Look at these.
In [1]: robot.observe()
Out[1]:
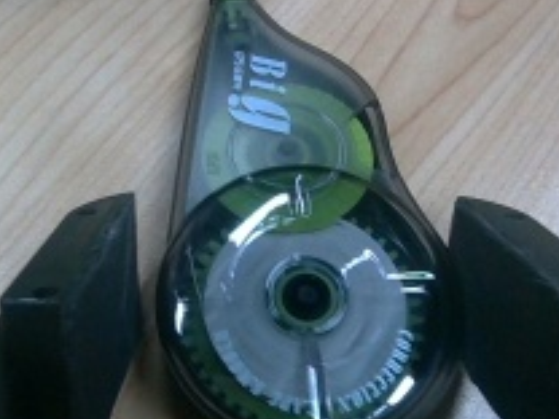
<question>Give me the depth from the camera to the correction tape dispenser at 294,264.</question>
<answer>8.3 cm</answer>
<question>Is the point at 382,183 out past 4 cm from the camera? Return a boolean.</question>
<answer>true</answer>
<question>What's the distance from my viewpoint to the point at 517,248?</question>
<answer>7.7 cm</answer>
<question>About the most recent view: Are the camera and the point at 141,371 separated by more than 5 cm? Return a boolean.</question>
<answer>true</answer>
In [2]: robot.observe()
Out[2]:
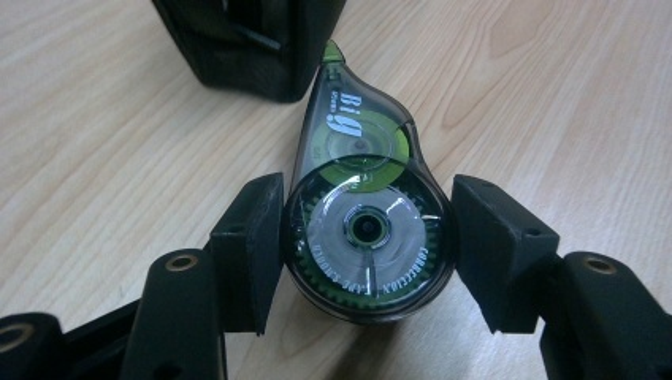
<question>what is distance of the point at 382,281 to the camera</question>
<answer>8.9 cm</answer>
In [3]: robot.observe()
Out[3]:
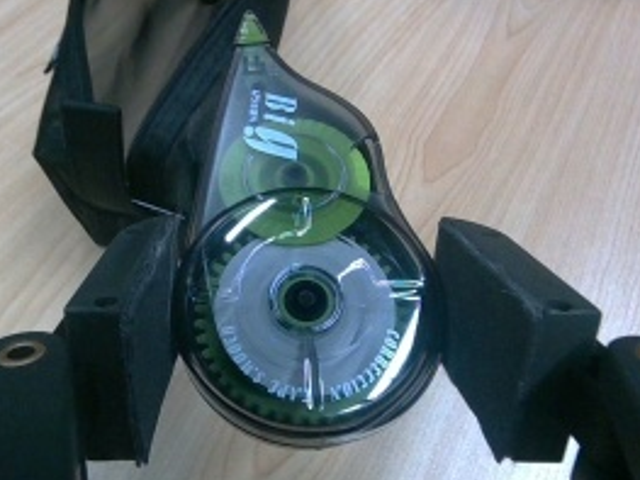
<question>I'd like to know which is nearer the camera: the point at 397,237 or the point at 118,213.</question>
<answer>the point at 397,237</answer>
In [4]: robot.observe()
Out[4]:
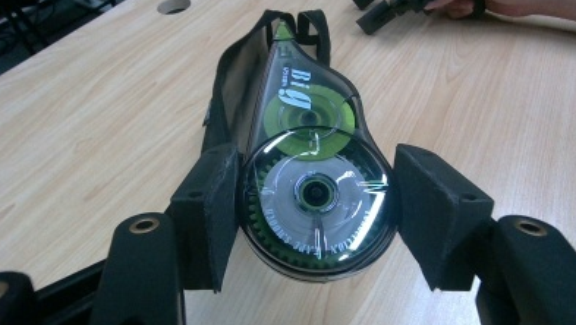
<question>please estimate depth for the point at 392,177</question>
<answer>9.7 cm</answer>
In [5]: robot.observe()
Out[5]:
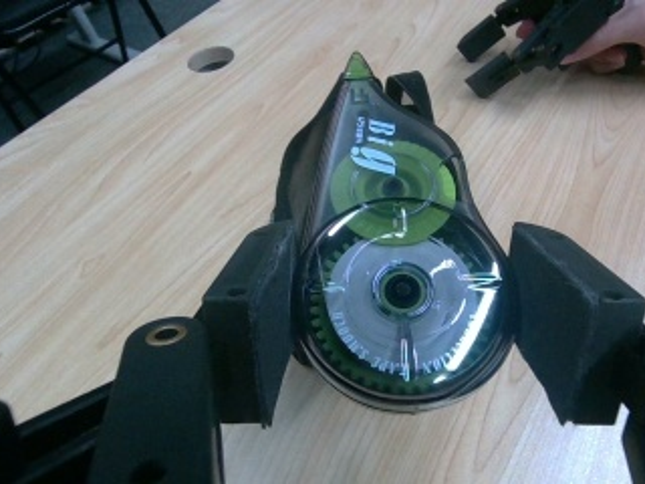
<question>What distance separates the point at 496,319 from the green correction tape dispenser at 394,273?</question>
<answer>2.5 cm</answer>
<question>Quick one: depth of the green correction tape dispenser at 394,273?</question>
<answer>9.5 cm</answer>
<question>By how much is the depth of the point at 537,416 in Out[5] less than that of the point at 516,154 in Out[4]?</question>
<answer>5.6 cm</answer>
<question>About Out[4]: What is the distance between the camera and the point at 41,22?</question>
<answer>162.0 cm</answer>
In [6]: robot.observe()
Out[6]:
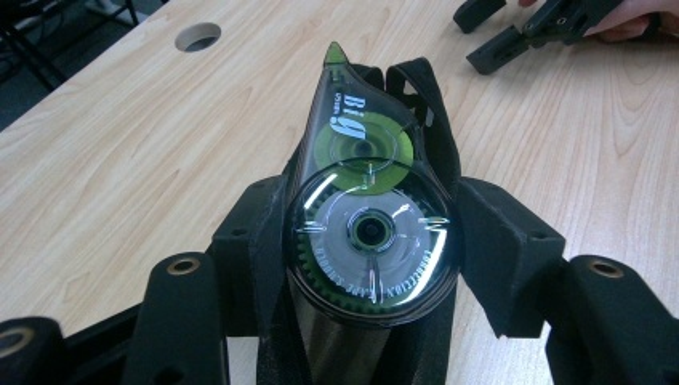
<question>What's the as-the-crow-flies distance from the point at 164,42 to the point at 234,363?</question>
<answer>33.3 cm</answer>
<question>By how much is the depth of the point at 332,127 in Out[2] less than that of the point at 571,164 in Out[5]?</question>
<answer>20.1 cm</answer>
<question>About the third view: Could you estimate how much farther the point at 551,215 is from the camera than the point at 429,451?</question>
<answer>6.2 cm</answer>
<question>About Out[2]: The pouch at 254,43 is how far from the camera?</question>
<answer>13.2 cm</answer>
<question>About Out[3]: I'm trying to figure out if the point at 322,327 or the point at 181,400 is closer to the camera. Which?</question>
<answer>the point at 322,327</answer>
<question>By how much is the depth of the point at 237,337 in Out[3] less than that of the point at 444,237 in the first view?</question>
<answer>2.2 cm</answer>
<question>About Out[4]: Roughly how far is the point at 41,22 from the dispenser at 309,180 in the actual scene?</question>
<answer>212.0 cm</answer>
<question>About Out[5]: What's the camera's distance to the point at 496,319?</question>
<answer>9.2 cm</answer>
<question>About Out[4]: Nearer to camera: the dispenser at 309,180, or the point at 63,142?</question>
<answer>the dispenser at 309,180</answer>
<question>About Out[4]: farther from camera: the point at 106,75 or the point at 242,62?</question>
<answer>the point at 106,75</answer>
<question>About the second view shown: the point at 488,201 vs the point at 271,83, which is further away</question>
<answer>the point at 271,83</answer>
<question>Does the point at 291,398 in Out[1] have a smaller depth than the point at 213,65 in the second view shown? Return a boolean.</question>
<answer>true</answer>
